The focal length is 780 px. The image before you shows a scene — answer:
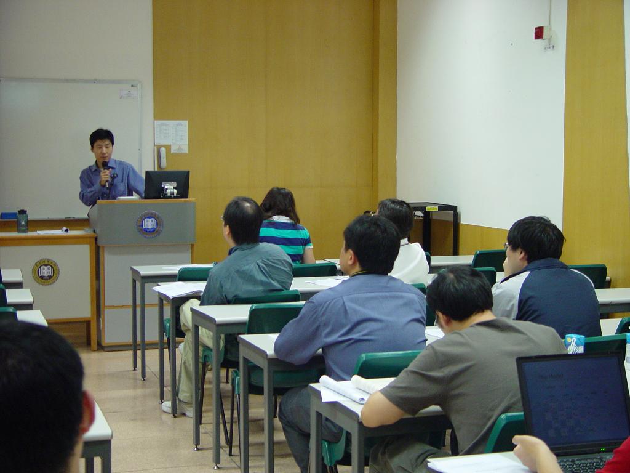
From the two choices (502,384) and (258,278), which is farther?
(258,278)

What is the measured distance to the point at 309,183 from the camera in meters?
8.99

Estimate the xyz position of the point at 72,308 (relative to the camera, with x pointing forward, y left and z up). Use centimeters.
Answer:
(637, 198, -59)

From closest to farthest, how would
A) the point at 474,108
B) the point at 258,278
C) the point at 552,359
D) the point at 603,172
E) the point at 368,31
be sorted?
the point at 552,359 < the point at 258,278 < the point at 603,172 < the point at 474,108 < the point at 368,31

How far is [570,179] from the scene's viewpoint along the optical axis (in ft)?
20.0

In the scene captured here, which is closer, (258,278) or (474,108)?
(258,278)

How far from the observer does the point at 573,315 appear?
3.31m

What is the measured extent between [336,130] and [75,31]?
3.04 m

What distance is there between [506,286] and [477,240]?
4.09 metres

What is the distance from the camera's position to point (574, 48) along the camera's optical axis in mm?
6027

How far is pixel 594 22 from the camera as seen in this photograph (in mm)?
5801

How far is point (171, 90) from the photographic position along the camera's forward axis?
27.5 feet

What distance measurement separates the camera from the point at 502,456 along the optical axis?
6.54ft

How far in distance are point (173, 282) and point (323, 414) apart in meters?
2.72

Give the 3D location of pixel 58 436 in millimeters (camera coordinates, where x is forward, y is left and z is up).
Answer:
(876, 289, -225)

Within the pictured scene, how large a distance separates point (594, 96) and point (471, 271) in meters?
3.83

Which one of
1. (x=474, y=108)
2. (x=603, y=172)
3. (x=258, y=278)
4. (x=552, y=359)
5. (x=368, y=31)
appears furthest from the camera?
(x=368, y=31)

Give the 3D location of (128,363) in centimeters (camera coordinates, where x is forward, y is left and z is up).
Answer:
(603, 144, -98)

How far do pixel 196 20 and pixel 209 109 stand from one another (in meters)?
0.95

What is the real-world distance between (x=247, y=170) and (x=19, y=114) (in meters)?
2.43

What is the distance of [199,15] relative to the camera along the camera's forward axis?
332 inches

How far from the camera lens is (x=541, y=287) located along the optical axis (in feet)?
11.0
